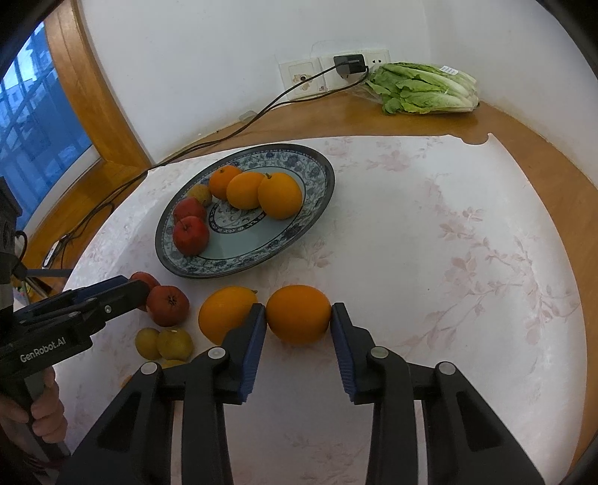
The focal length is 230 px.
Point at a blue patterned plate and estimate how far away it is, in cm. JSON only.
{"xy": [243, 238], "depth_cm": 17.9}
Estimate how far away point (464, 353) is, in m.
0.092
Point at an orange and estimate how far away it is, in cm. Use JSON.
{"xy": [298, 310], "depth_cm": 10.7}
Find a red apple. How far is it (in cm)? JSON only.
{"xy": [190, 233], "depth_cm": 16.2}
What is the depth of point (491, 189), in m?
0.150
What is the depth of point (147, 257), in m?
0.204
